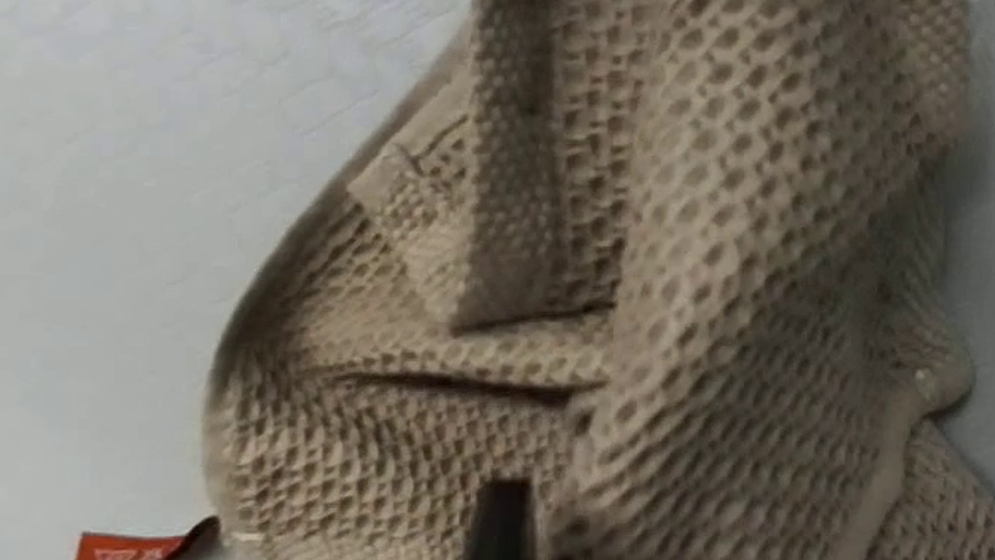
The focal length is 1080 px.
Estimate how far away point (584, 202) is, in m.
0.22
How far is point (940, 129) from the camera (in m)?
0.20
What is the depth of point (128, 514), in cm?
27.9
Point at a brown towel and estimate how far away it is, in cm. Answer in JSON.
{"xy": [762, 302], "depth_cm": 17.2}
